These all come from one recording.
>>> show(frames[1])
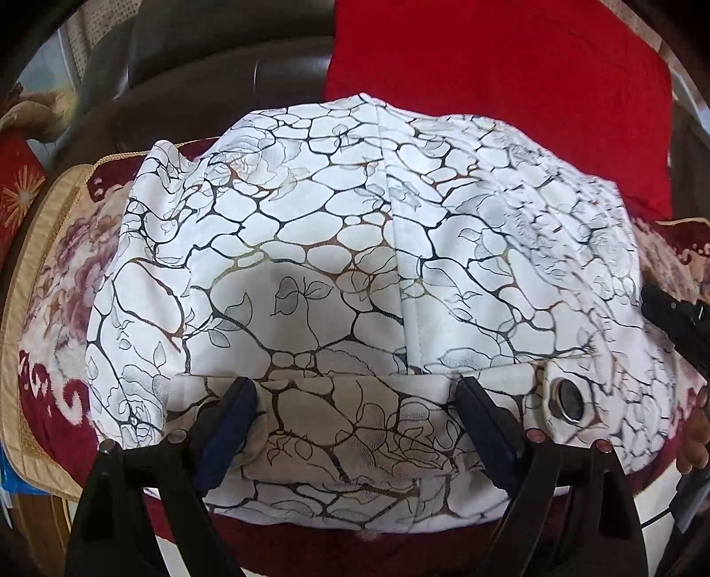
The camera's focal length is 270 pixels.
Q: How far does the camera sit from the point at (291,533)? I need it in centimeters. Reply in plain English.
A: The depth is 11.3 cm.
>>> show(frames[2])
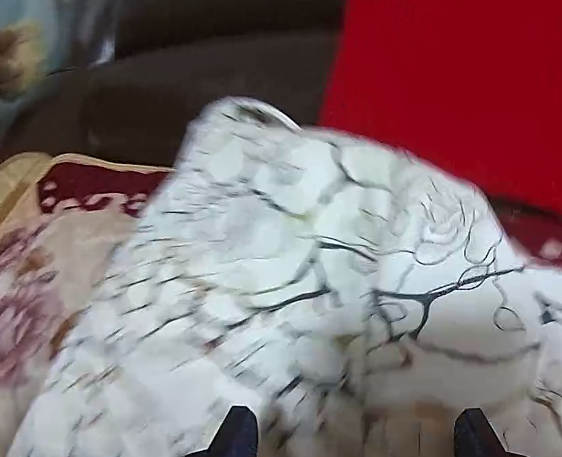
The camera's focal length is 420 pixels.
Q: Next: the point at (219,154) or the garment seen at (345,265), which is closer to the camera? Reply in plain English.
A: That's the garment seen at (345,265).
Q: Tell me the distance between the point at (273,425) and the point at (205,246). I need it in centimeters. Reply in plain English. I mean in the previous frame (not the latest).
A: 10.9 cm
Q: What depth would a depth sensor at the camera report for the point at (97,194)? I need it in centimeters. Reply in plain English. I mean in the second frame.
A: Estimated at 51.1 cm.
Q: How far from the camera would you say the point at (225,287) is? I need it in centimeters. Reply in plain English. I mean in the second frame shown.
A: Maybe 19.4 cm.
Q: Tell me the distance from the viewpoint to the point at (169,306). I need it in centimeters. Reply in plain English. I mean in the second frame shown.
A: 19.6 cm, roughly.
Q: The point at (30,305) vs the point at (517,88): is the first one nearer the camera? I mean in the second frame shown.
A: no
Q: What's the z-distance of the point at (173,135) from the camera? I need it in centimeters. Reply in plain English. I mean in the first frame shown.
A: Approximately 31.9 cm.
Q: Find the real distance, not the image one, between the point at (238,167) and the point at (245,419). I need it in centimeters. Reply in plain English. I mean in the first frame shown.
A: Close to 16.6 cm.
